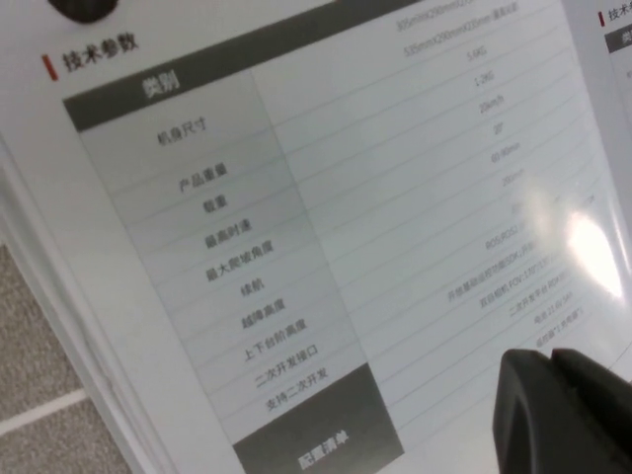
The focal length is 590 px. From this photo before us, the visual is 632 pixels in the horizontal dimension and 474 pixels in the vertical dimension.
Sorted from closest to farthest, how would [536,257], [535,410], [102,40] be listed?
1. [535,410]
2. [102,40]
3. [536,257]

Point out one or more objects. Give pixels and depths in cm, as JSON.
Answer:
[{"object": "book", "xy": [326, 197], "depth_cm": 16.7}]

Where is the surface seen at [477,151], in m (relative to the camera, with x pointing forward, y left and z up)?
(0.191, -0.053, 0.030)

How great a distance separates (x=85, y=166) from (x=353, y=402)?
97mm

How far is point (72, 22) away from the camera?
0.457 feet

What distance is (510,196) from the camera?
198 mm

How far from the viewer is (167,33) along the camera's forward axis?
148mm

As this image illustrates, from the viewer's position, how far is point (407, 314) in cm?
18.1

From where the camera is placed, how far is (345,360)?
17.2 centimetres

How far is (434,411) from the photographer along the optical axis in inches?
7.35

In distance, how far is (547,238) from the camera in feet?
0.679

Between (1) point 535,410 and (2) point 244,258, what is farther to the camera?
(2) point 244,258

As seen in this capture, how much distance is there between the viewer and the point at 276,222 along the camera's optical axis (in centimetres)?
16.1

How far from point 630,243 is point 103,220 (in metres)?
0.192

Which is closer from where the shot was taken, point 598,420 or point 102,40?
point 598,420

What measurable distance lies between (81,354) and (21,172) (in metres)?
0.047

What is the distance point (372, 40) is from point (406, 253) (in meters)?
0.063

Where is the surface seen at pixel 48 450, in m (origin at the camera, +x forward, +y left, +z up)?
(0.147, 0.064, -0.051)
